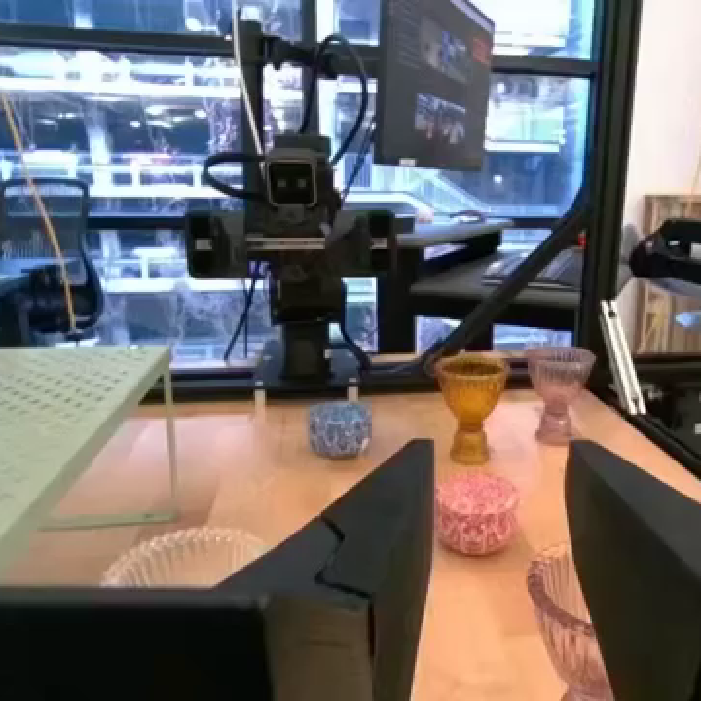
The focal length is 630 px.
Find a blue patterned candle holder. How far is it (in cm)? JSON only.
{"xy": [341, 421], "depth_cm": 59.7}
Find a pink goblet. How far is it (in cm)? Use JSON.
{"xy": [561, 367], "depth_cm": 63.6}
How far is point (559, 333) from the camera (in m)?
1.059
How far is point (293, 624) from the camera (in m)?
0.037
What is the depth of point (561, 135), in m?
3.508
